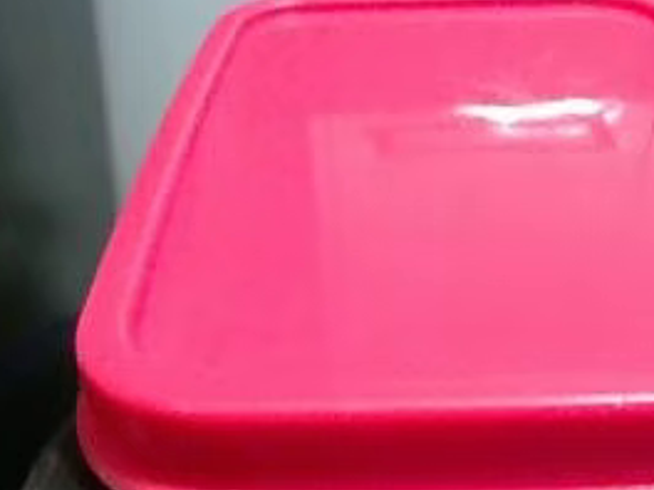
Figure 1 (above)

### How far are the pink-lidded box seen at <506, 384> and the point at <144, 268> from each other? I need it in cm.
approximately 3.0 cm

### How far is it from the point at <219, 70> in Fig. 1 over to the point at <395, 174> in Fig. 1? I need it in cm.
approximately 2.9 cm

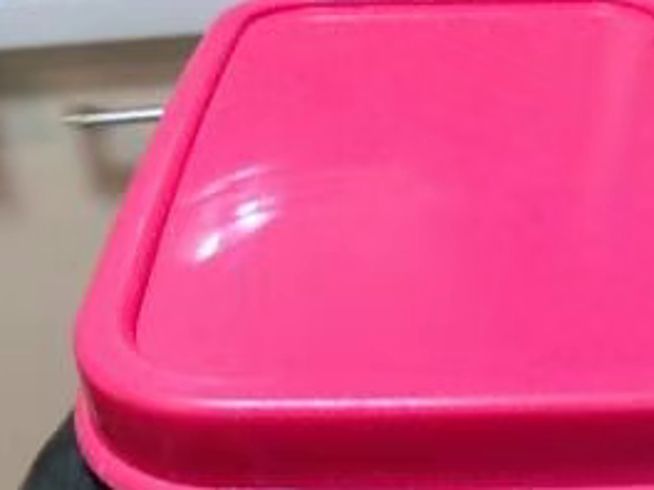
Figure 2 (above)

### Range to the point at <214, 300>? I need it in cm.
approximately 7.5 cm

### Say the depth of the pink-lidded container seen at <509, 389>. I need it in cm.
approximately 6.3 cm

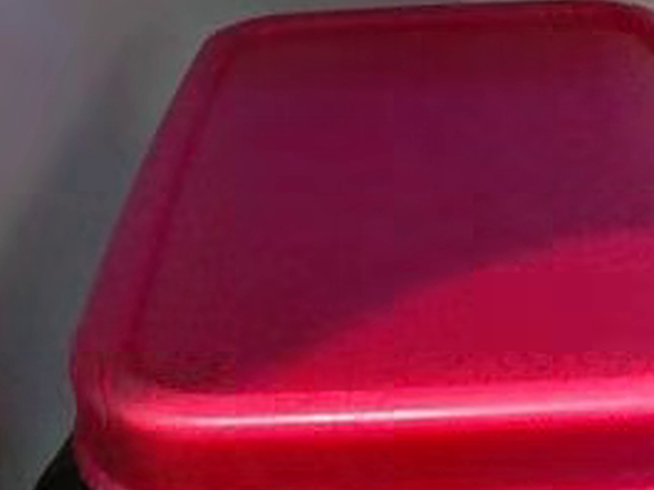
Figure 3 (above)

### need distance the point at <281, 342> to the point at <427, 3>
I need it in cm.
approximately 6.6 cm

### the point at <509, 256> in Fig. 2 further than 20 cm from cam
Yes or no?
no

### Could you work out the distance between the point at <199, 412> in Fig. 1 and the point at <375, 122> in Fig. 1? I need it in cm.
approximately 4.8 cm

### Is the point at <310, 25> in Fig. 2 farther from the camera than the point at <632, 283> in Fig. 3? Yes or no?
yes

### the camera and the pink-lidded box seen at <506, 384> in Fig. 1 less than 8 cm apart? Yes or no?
yes

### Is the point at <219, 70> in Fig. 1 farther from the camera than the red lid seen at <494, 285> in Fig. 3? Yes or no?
yes

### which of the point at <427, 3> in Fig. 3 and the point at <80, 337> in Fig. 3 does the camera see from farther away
the point at <427, 3> in Fig. 3

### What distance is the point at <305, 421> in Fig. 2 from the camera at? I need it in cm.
approximately 6.3 cm

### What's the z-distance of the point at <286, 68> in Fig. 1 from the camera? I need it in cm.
approximately 11.4 cm

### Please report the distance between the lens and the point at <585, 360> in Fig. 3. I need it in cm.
approximately 6.1 cm

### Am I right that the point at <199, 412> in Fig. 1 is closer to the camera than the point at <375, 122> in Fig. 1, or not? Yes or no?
yes

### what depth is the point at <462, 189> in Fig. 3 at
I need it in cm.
approximately 8.2 cm

